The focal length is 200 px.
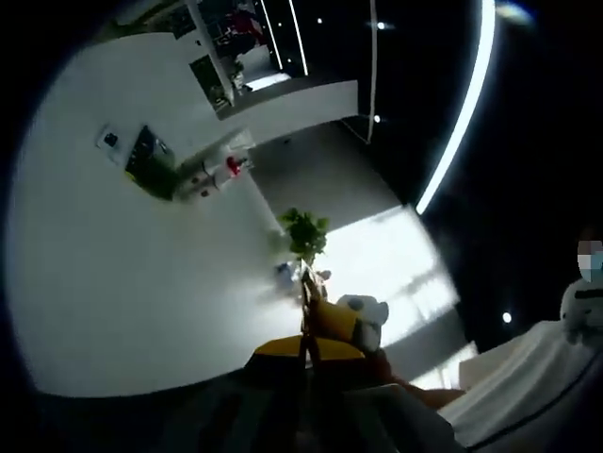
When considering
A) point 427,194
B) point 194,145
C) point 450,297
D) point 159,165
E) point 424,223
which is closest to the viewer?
point 159,165

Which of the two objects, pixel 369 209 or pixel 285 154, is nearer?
pixel 369 209

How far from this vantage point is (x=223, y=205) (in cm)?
59.3

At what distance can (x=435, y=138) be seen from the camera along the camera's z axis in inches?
76.30

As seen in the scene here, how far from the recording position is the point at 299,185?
300.2 centimetres

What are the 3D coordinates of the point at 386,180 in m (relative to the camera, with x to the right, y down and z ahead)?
(1.222, -1.057, 2.927)

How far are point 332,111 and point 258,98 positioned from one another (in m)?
1.11

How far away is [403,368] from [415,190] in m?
2.66

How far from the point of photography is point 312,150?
3211mm

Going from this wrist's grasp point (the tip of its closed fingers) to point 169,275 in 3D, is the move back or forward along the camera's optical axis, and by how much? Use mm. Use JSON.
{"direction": "forward", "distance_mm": 118}

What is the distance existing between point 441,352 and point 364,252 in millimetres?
1879

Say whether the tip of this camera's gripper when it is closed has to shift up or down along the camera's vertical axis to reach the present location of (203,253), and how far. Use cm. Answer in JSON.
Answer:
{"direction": "up", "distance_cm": 3.6}

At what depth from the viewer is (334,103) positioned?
2381 mm

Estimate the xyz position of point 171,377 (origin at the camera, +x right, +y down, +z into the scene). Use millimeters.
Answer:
(-167, 157, 155)

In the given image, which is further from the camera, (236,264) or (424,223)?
(424,223)

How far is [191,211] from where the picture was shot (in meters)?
0.37

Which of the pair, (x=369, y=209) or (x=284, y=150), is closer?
(x=369, y=209)

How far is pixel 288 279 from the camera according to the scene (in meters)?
1.05

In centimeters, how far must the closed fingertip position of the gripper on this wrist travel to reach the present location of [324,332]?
2.7

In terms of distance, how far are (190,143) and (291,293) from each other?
914 millimetres

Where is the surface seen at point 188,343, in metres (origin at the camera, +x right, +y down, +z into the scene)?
(-0.174, 0.138, 0.222)

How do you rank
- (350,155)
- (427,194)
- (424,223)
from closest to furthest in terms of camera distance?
(427,194), (424,223), (350,155)

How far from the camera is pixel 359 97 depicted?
248.1cm

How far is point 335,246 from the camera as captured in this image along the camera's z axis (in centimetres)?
266.4

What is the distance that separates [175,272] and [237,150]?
10.25 inches

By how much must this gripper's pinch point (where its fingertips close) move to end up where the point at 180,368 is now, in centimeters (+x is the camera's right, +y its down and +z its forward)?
(-16.5, 10.6, 5.5)

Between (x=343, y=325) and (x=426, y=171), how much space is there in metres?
3.09
